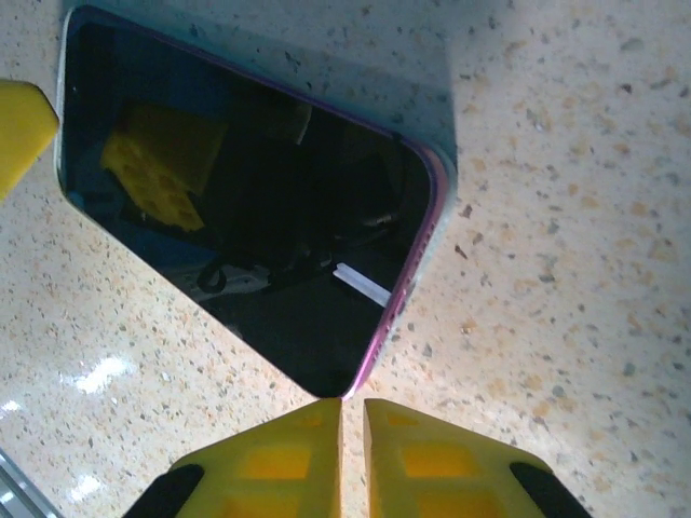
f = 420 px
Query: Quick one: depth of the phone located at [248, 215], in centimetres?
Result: Around 13 cm
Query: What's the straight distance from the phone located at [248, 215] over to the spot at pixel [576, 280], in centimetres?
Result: Around 9 cm
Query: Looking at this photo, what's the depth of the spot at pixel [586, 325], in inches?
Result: Around 4 in
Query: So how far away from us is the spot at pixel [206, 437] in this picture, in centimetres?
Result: Around 16 cm
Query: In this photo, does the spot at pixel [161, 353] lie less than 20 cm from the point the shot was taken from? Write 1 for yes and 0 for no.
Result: 1
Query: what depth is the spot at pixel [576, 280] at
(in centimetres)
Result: Around 10 cm
